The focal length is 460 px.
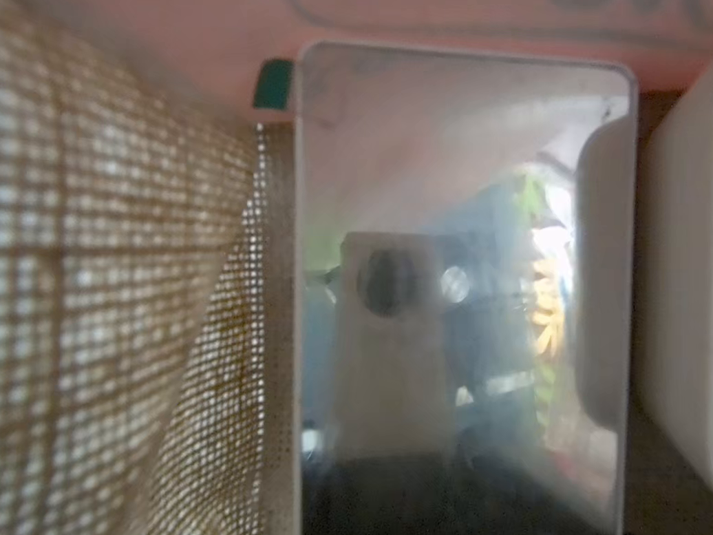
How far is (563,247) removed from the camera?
0.07 metres

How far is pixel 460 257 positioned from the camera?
3.08 inches

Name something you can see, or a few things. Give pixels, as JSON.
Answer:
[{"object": "alarm clock", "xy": [458, 323]}]

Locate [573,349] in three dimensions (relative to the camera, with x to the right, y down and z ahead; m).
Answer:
(0.038, 0.013, 0.074)

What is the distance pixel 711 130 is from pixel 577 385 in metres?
0.04

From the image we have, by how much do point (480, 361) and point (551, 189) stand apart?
0.100 ft

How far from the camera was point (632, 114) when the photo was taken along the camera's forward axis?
75 mm

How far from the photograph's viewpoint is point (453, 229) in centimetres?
7.9

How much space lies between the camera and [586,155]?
76 mm

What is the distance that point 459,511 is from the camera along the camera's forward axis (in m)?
0.07

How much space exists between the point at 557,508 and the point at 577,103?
65 mm

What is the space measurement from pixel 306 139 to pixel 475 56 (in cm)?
3.1

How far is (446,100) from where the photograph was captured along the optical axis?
7.9 centimetres

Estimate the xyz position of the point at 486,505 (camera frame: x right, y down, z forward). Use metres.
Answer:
(0.022, 0.038, 0.074)

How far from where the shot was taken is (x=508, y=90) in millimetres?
78
